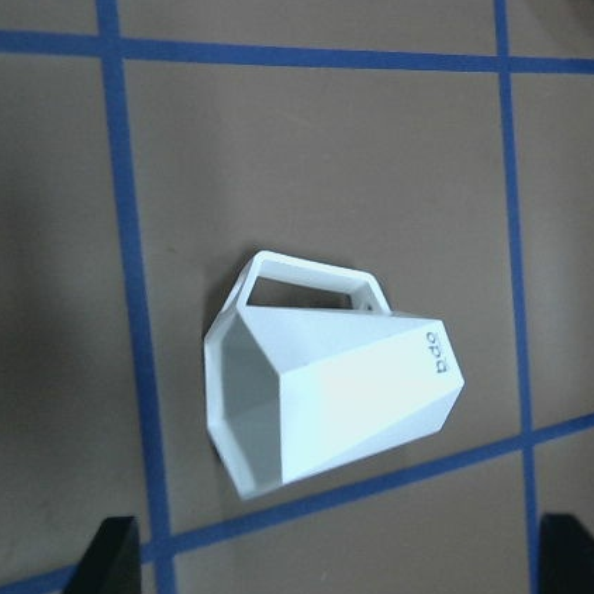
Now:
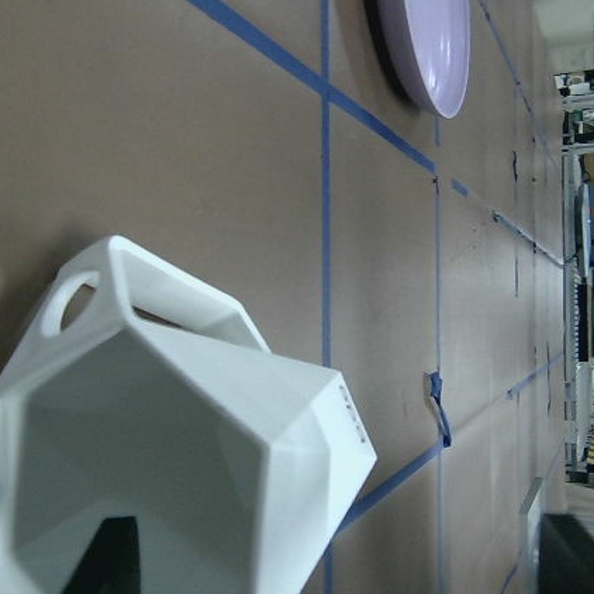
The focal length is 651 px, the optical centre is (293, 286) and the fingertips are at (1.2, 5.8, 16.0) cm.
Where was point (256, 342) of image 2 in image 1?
[377, 303]
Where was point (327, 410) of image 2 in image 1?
[390, 351]
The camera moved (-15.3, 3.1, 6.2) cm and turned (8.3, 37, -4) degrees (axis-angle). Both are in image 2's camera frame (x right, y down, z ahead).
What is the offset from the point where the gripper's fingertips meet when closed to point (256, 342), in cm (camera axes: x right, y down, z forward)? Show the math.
Match in image 1: (377, 303)
Lens distortion: small
Without the rotation = (377, 303) rotated by (-8.3, -37, 4) degrees = (-86, 401)
Shift in x = -86 - 256 = -342 px
Pixels from centre = -86 - 293 = -379 px
Depth = (focal length * move right - pixels from centre * move ahead) / shift = (651 * (-15.3) - (-379) * 6.2) / (-342) = (-9960.3 - (-2349.8)) / (-342) = -7610.5 / (-342) = 22.3 cm
Right of the camera = (x - centre x) * depth / focal length = (256 - 293) * 22.3 / 651 = -1.3 cm
Down from the camera = (y - centre y) * depth / focal length = (342 - 286) * 22.3 / 651 = 1.9 cm
Offset = (right, down, depth) - fingertips = (-1.3, 1.9, 22.3) - (1.2, 5.8, 16.0) = (-2.5, -3.9, 6.3) cm
Would closing now pinch that exact spot? no
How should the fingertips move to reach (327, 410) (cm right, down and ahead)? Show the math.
Match in image 1: (390, 351)
Lens distortion: small
Without the rotation = (390, 351) rotated by (-8.3, -37, 4) degrees = (-75, 458)
Shift in x = -75 - 327 = -402 px
Pixels from centre = -75 - 293 = -368 px
Depth = (focal length * move right - pixels from centre * move ahead) / shift = (651 * (-15.3) - (-368) * 6.2) / (-402) = (-9960.3 - (-2281.6)) / (-402) = -7678.7 / (-402) = 19.1 cm
Right of the camera = (x - centre x) * depth / focal length = (327 - 293) * 19.1 / 651 = 1.0 cm
Down from the camera = (y - centre y) * depth / focal length = (410 - 286) * 19.1 / 651 = 3.6 cm
Offset = (right, down, depth) - fingertips = (1.0, 3.6, 19.1) - (1.2, 5.8, 16.0) = (-0.2, -2.2, 3.1) cm
Would closing now pinch that exact spot? no
